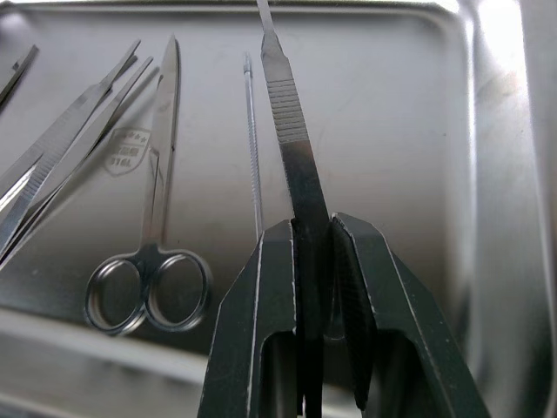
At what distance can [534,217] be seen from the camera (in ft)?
0.324

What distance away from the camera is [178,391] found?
9.7cm

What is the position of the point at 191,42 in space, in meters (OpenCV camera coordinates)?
(-0.042, -0.078, 0.162)

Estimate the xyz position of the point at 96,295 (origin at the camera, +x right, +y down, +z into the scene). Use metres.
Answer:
(-0.061, 0.030, 0.113)

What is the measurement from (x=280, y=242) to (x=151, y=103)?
0.338 feet

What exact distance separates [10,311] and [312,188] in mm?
111

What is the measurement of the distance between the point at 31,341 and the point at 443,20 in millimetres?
200

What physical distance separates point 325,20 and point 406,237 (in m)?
0.107

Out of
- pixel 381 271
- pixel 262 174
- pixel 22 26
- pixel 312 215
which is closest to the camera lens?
pixel 381 271

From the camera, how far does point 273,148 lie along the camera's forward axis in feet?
0.393

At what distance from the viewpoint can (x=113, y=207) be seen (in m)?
0.120

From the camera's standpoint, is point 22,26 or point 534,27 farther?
point 22,26

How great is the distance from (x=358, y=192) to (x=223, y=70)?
0.082 m

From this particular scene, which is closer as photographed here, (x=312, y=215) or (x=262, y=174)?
(x=312, y=215)

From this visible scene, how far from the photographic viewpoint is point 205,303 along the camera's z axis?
10.7cm

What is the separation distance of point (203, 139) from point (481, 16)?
0.126 meters

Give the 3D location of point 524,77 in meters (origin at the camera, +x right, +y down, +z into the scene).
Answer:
(0.086, -0.045, 0.120)

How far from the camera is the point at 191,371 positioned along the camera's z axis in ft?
0.324

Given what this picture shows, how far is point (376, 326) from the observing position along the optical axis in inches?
2.27

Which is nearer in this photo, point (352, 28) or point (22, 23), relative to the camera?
point (352, 28)

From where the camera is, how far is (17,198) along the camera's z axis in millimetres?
138

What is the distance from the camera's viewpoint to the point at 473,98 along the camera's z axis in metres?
0.129

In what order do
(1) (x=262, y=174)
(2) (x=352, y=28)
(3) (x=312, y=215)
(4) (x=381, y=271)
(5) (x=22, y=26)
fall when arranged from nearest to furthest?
(4) (x=381, y=271)
(3) (x=312, y=215)
(1) (x=262, y=174)
(2) (x=352, y=28)
(5) (x=22, y=26)
